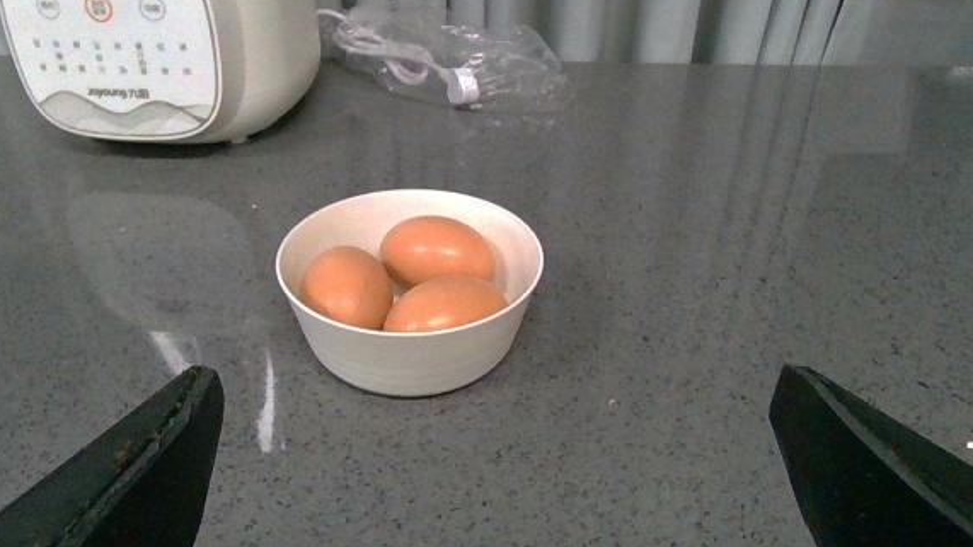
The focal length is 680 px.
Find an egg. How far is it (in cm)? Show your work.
Location: (346, 285)
Edges: (308, 267), (390, 303)
Size in the image = √((390 − 308)² + (303 − 267)²) = 90 px
Physical size ≈ 4.2 cm
Distance from the camera = focal length × physical size ÷ size in the image = 680 × 4.2 ÷ 90 = 31.7 cm
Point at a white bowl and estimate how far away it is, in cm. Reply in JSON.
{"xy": [437, 362], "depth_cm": 27.1}
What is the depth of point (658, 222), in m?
0.426
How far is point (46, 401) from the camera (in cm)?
29.1
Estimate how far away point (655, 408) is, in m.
0.287
